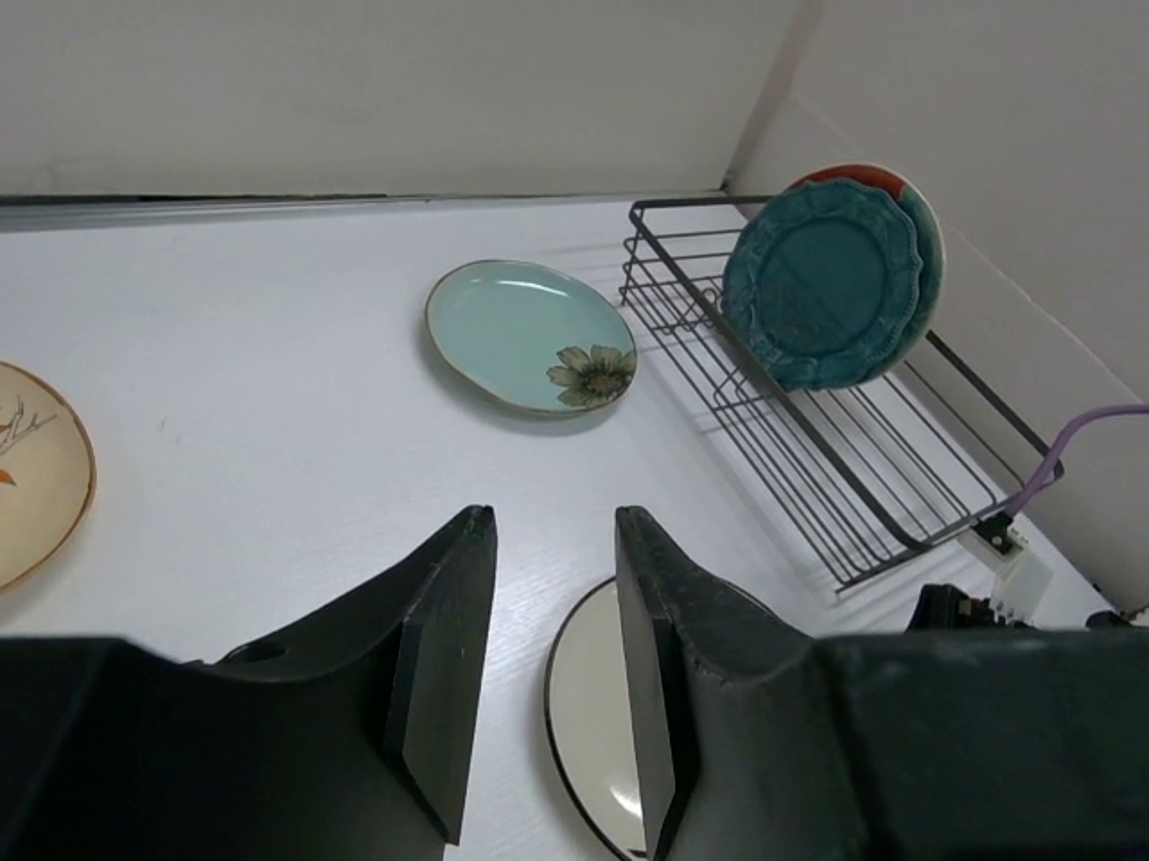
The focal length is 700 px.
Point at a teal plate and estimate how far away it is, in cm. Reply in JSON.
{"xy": [525, 330], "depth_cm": 66.0}
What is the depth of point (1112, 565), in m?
0.74
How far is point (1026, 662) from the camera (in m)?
0.03
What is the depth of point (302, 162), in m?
0.67
